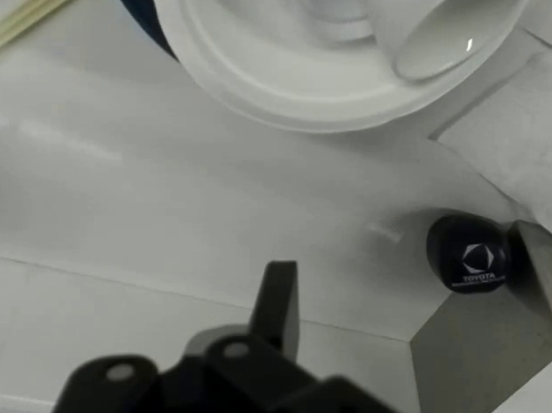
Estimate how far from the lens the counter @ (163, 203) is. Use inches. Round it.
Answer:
17 inches
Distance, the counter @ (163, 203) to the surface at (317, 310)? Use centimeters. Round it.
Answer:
16 centimeters
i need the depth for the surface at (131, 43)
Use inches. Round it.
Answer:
14 inches
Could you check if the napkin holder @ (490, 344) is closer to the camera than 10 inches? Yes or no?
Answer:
no
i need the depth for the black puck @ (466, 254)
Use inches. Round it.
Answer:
16 inches
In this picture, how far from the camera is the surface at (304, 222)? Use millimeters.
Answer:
449 millimeters
